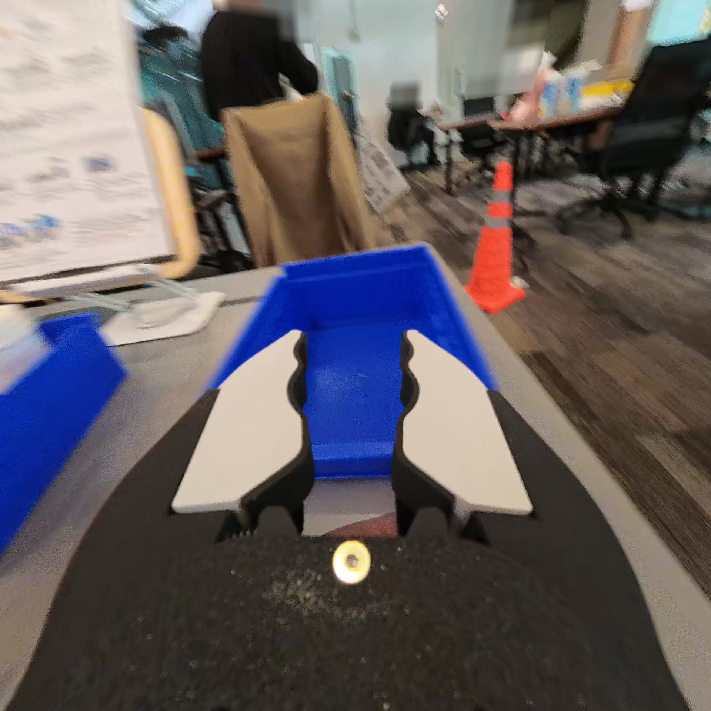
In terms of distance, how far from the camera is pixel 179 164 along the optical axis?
433 mm

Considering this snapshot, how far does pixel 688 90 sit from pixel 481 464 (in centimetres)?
300.4

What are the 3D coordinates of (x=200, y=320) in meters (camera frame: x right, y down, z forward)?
(-0.291, -0.065, 0.560)

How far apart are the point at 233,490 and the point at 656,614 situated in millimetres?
259

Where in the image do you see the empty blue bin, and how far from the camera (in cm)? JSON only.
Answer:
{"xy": [354, 384], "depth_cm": 36.2}

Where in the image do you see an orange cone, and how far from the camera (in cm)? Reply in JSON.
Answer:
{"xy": [496, 245], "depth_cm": 159.7}

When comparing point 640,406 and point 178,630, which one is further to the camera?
point 640,406

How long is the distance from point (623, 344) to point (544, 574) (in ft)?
5.728

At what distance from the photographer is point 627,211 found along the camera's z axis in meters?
2.510

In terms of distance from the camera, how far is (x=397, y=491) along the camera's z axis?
0.077m

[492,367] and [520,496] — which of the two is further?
[492,367]

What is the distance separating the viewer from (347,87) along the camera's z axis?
52.89 inches

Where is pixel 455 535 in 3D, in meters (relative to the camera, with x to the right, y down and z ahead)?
(0.022, 0.040, 0.066)

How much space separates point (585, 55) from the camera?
4.413 metres

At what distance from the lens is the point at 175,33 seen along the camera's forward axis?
2852mm

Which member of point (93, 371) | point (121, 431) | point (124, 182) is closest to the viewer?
point (121, 431)

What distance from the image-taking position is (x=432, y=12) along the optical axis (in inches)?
189.05

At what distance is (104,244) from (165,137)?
17.7 centimetres

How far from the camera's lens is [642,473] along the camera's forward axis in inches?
35.93
